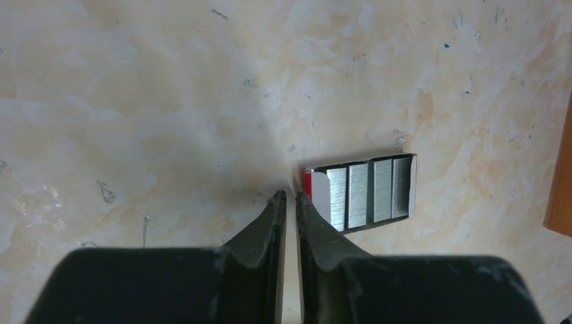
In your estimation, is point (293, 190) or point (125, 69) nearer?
point (125, 69)

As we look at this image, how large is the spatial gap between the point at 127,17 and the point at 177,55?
2.3 centimetres

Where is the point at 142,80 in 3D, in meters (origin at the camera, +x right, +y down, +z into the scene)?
(-0.062, -0.034, 0.121)

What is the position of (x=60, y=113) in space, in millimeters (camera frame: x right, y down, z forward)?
(-90, -19, 113)

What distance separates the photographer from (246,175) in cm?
14.5

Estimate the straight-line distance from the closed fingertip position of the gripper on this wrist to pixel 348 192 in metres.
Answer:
0.03

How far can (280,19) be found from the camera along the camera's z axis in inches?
5.33

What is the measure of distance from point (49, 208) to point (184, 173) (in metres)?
0.05

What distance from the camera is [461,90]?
18.3cm

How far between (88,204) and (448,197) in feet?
0.68

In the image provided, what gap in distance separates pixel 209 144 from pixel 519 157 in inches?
8.87

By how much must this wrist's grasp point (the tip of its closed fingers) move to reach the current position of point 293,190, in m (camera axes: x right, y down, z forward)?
(0.001, -0.004, 0.006)

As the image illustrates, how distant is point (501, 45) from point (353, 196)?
14.3 cm

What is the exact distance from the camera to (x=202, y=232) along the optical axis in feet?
0.47

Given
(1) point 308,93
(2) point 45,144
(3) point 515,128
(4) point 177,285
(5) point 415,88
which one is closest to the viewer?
(4) point 177,285

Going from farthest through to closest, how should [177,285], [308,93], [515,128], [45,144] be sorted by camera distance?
[515,128] → [308,93] → [45,144] → [177,285]

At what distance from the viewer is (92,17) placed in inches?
4.35

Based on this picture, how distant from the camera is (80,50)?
0.11 m

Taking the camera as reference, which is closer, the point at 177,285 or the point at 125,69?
the point at 177,285

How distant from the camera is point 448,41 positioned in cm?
17.2

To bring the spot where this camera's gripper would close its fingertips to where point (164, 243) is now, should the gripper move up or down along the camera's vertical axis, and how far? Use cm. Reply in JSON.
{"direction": "down", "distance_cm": 1.9}

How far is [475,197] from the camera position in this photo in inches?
8.22

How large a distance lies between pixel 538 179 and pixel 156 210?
278 mm

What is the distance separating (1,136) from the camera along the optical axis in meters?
0.11

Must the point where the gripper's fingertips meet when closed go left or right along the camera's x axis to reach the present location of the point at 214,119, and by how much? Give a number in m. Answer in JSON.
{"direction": "left", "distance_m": 0.035}

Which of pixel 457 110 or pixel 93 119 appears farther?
pixel 457 110

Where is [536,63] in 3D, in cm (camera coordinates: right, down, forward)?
(17.3, -6.9, 20.3)
